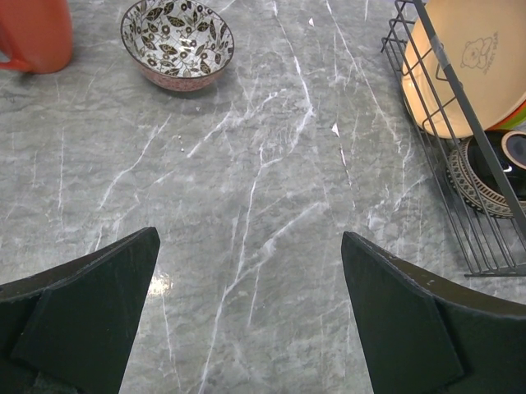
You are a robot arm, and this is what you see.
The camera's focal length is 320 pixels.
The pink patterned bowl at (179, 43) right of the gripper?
nope

